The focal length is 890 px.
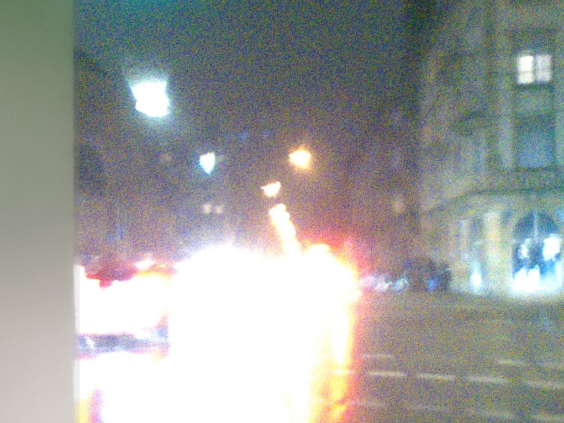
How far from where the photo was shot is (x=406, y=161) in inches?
2537

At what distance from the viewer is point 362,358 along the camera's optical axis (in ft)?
39.5

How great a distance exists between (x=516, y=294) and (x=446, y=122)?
16173mm

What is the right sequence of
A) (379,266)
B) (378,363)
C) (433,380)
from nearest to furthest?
(433,380)
(378,363)
(379,266)

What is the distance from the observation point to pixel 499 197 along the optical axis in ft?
132

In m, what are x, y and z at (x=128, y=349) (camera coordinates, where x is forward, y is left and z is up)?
(16.28, 2.77, -2.38)

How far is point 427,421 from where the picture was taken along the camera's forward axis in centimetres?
764

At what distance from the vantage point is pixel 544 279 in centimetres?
3953

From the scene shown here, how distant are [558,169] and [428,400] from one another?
32306 millimetres

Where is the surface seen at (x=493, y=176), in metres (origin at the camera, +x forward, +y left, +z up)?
(40.32, -9.67, 1.53)

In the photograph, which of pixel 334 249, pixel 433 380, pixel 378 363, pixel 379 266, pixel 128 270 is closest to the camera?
pixel 433 380

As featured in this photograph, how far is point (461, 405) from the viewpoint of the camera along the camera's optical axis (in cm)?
868

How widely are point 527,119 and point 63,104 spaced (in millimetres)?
48469

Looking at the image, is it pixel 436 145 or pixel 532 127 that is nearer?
pixel 532 127

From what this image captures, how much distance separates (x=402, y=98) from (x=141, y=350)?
167ft

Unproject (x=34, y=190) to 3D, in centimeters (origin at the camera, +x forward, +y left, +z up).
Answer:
(5460, 1474, 118)

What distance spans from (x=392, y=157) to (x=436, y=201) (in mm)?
25047

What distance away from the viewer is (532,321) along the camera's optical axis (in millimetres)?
39497

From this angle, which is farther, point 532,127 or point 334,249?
point 532,127

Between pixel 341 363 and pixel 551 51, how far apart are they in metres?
31.6

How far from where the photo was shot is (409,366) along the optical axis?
444 inches

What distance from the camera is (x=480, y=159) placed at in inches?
1744

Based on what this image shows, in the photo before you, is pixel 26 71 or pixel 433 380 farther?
pixel 26 71
